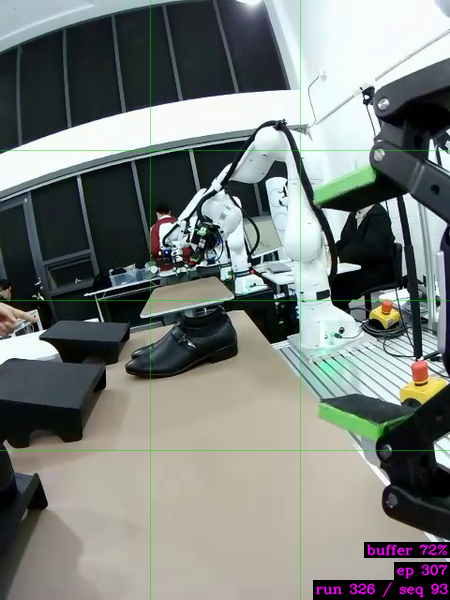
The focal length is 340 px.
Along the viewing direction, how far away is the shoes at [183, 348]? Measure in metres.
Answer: 0.75
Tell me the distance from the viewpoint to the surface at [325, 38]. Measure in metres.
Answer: 3.05
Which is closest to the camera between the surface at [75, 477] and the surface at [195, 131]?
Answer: surface at [75, 477]
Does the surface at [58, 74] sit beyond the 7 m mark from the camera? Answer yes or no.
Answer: no
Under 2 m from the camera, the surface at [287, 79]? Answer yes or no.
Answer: no
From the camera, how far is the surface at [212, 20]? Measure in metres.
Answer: 3.78
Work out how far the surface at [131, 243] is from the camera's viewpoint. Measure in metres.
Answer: 4.60
